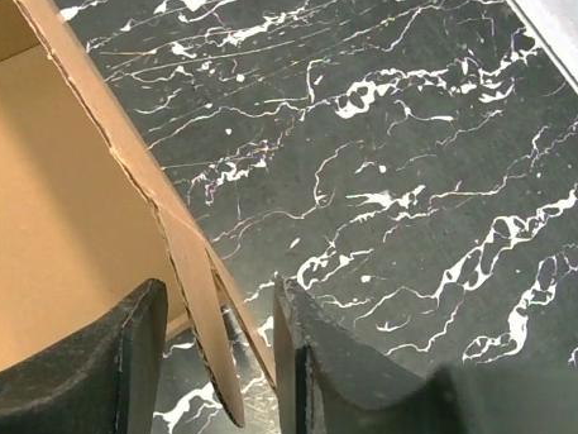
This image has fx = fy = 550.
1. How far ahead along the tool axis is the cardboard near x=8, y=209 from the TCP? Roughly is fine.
About 0.19 meters, forward only.
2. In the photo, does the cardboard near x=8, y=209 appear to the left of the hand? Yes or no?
Yes
